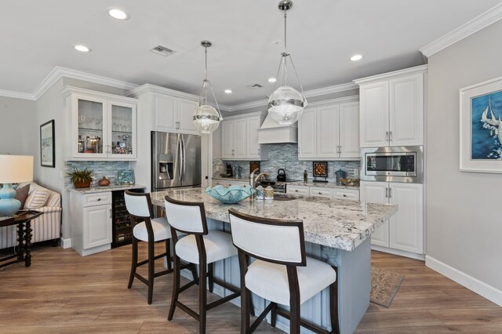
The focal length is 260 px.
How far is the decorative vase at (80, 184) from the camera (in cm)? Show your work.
Edges: (73, 184), (90, 184)
Actual size ~ 26.1 cm
Size in pixels = 90 - 73 = 17 px
Depth = focal length * actual size / size in pixels = 260 * 26.1 / 17 = 399.2 cm
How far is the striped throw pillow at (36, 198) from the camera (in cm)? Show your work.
Edges: (24, 208), (49, 191)
Actual size ~ 44.1 cm
Size in pixels = sqrt((49 - 24)**2 + (208 - 191)**2) = 30 px
Depth = focal length * actual size / size in pixels = 260 * 44.1 / 30 = 382.2 cm
